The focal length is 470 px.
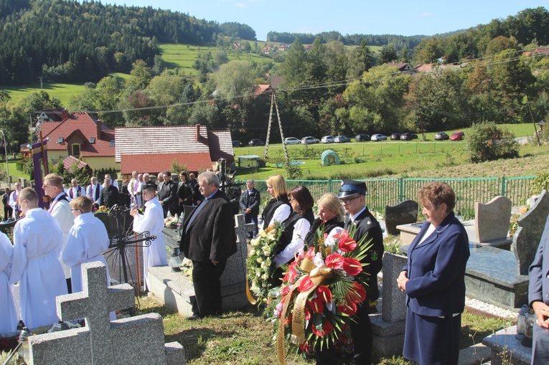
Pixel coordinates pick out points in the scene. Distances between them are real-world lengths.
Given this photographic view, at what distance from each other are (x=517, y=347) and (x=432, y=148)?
165 feet

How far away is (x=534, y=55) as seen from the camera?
78750 mm

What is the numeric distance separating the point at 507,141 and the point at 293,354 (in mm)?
30129

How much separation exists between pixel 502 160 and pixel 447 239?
28609mm

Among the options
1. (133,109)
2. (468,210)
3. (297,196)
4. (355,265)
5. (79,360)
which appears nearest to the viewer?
(79,360)

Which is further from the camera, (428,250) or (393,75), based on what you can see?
(393,75)

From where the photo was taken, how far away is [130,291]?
12.0 feet

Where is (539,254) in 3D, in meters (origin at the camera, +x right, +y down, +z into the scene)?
(1.83, 0.50, 3.27)

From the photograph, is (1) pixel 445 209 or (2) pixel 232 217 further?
(2) pixel 232 217

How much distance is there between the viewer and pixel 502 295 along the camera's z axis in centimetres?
617

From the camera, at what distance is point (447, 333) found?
376cm

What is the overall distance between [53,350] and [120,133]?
39629mm

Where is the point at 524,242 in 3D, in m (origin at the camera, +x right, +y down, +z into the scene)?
(2.75, 0.66, 5.19)

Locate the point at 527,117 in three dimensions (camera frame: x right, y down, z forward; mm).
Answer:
(35018, -8928, 65375)

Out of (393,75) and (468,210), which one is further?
(393,75)

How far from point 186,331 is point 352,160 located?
43.9 metres

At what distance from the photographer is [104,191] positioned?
15.2 meters

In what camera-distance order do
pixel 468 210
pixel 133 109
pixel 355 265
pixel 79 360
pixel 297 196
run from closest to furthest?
pixel 79 360, pixel 355 265, pixel 297 196, pixel 468 210, pixel 133 109

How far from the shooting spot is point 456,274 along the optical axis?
365 centimetres

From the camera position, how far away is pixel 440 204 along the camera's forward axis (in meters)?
3.75

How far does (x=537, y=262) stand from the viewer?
3.25 metres

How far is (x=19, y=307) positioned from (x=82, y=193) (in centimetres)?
927

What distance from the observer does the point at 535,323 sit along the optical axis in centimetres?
332
